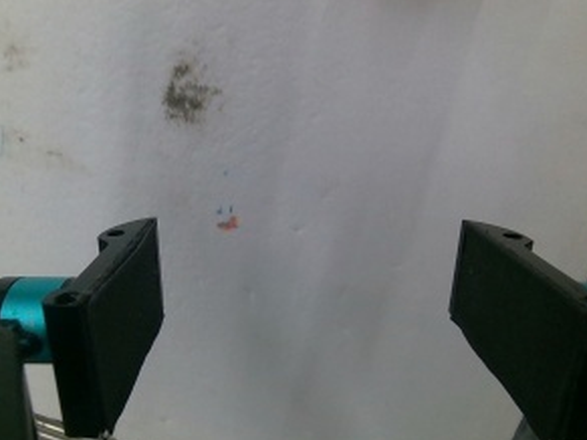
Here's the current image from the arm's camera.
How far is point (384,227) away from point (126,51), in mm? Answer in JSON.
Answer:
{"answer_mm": 124}
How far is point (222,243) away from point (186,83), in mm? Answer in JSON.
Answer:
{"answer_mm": 67}
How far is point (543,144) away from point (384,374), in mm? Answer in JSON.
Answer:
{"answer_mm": 114}
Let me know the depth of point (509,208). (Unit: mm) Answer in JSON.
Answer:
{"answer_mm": 174}
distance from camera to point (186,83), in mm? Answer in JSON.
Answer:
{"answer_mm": 171}
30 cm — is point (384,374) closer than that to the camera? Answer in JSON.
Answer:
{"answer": true}
